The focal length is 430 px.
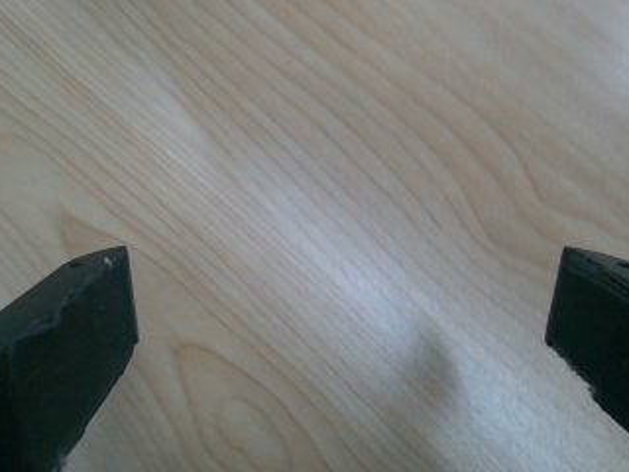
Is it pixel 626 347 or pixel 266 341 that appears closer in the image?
pixel 626 347

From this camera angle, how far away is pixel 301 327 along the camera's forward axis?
0.416 ft

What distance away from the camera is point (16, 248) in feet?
0.423

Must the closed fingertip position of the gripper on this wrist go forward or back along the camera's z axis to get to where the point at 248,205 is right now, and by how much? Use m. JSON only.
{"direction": "forward", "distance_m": 0.027}

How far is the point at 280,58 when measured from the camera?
0.164m

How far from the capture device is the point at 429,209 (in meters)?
0.144

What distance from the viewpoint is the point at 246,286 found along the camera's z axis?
13.0 cm

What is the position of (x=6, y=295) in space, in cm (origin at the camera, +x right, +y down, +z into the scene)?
(-9.1, 1.8, 12.3)

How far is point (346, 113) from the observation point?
0.513 ft

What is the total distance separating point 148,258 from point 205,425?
0.171ft

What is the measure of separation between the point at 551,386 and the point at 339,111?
0.112m

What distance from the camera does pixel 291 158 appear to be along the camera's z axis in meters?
0.148

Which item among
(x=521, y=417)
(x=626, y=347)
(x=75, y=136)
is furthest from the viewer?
(x=75, y=136)

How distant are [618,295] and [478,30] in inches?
5.53

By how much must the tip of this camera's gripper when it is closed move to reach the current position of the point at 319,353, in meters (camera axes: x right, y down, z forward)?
(-0.004, 0.028, 0.012)

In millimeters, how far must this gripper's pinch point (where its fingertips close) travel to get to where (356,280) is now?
23

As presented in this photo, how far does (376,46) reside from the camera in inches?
6.66

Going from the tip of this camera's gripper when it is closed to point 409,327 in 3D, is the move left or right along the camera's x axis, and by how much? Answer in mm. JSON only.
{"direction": "right", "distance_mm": 23}

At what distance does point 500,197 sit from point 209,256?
3.92 inches

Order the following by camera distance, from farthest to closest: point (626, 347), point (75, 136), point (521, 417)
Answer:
1. point (75, 136)
2. point (521, 417)
3. point (626, 347)

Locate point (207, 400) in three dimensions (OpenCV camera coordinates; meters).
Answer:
(-0.030, 0.046, 0.117)

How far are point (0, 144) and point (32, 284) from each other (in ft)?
0.177

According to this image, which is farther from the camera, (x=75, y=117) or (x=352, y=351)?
(x=75, y=117)

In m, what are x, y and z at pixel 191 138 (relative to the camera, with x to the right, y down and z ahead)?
(-0.043, -0.034, 0.148)

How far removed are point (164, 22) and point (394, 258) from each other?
129 millimetres

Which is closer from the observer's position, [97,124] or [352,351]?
[352,351]

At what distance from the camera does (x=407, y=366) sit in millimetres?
125
